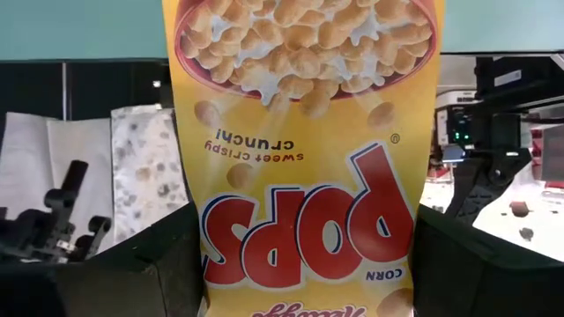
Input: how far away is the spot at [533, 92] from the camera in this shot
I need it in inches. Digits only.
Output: 14
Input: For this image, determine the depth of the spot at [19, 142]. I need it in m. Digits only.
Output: 1.88
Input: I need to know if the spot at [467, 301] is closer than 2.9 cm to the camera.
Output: Nope.
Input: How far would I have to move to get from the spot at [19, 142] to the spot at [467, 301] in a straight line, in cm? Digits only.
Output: 254
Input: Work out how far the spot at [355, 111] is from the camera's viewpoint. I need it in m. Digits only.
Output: 0.07
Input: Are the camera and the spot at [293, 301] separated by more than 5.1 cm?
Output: Yep.
